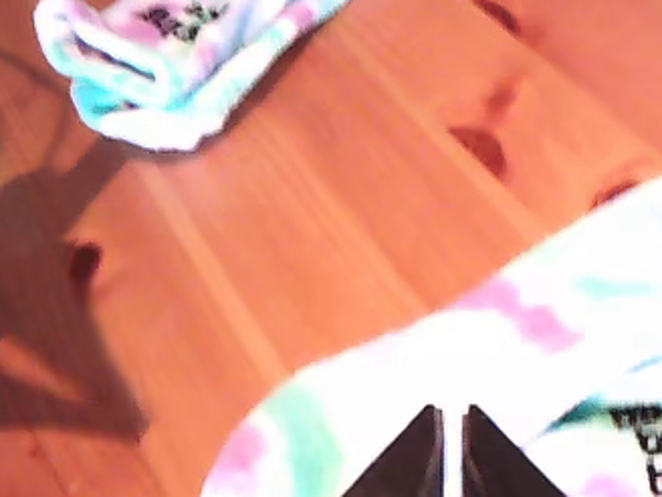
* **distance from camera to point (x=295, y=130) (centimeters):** 35.0
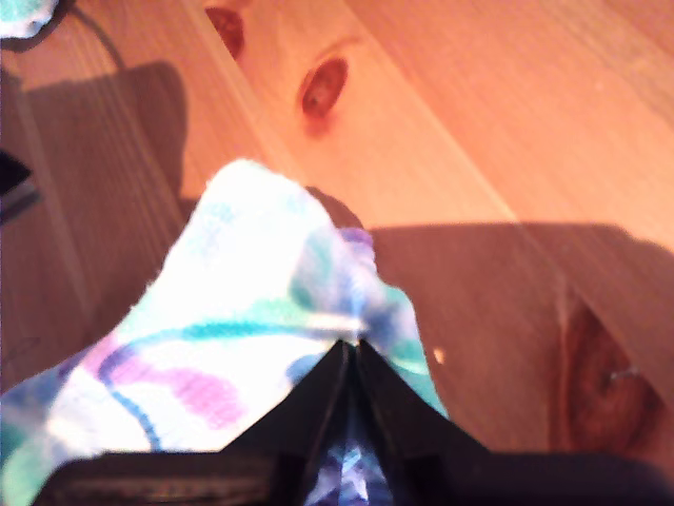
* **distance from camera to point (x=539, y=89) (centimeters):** 14.7
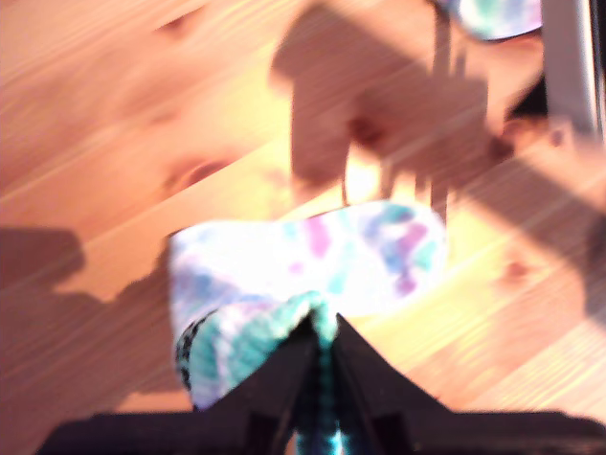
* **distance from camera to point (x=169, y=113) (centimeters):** 27.7
